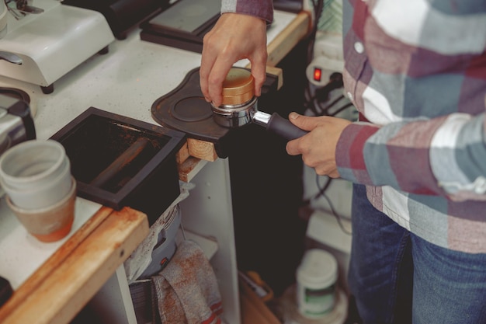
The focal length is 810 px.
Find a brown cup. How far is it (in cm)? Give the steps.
Position in the image: (49, 217)
Opposite edges: (22, 224), (74, 210)
Size in pixels = sqrt((74 - 22)^2 + (224 - 210)^2) = 54 px
Real size: about 7.4 cm
Distance from the camera = focal length * real size / size in pixels = 810 * 7.4 / 54 = 111.0 cm
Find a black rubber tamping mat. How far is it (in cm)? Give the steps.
Position in the image: (198, 113)
Opposite edges: (151, 108), (252, 125)
Size in pixels = sqrt((252 - 151)^2 + (125 - 108)^2) = 102 px
Real size: about 17.1 cm
Distance from the camera = focal length * real size / size in pixels = 810 * 17.1 / 102 = 135.8 cm
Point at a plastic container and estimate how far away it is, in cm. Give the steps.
Position in the image: (316, 283)
Opposite edges: (313, 318), (320, 249)
Size in pixels = sqrt((320 - 313)^2 + (318 - 249)^2) = 69 px
Real size: about 16.3 cm
Distance from the camera = focal length * real size / size in pixels = 810 * 16.3 / 69 = 191.3 cm
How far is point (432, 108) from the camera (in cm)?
116.6
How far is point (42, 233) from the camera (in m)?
1.136
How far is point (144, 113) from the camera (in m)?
1.367
